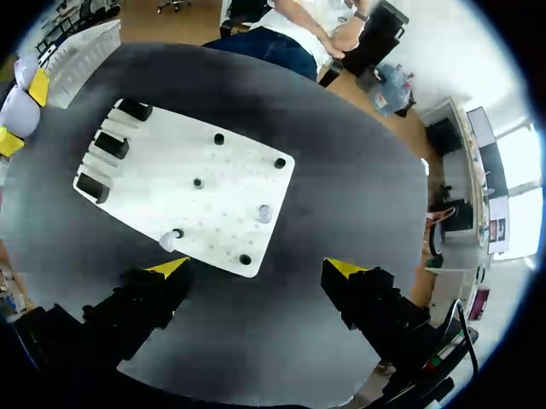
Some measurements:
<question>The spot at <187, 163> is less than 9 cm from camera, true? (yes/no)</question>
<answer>no</answer>
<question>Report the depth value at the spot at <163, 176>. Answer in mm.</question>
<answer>190 mm</answer>
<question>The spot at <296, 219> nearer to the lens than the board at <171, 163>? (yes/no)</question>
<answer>no</answer>
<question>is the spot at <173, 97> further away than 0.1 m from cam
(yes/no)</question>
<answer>yes</answer>
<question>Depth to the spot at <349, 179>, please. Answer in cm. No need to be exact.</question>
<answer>26 cm</answer>
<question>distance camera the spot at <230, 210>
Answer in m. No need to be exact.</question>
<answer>0.20 m</answer>
